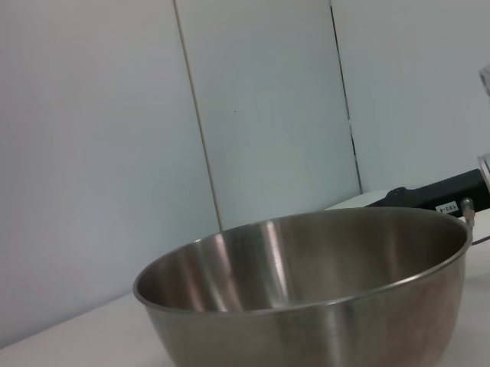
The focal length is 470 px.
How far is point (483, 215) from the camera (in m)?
0.612
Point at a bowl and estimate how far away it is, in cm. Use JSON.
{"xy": [306, 306], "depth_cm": 19.9}
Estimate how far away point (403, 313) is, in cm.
21.0
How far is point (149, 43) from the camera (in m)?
0.603
